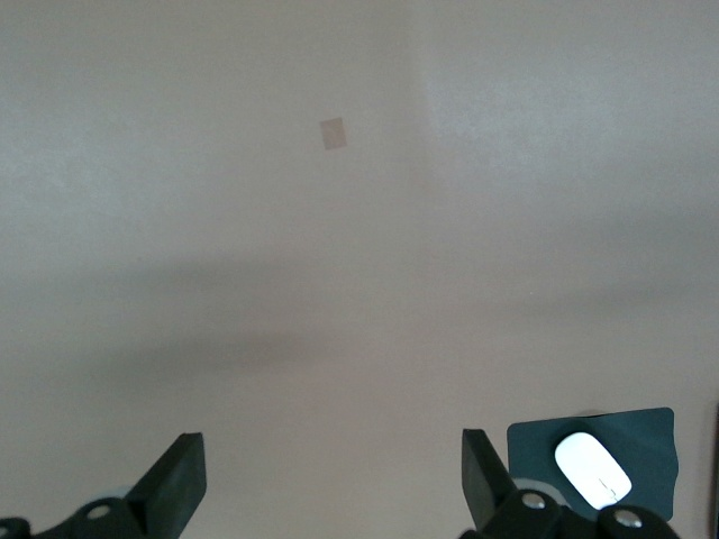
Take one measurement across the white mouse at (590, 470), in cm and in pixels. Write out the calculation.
True size ≈ 5.7 cm
Edges: (573, 485), (609, 454)
Size in pixels = sqrt((609 - 573)^2 + (485 - 454)^2) = 48 px
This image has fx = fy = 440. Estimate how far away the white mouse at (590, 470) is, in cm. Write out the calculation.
Depth = focal length * true size / size in pixels = 440 * 5.7 / 48 = 52.2 cm
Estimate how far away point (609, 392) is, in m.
0.517
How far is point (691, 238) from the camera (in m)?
0.484
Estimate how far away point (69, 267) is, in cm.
47.3
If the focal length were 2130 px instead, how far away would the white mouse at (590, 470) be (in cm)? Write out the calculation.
Depth = focal length * true size / size in pixels = 2130 * 5.7 / 48 = 252.9 cm
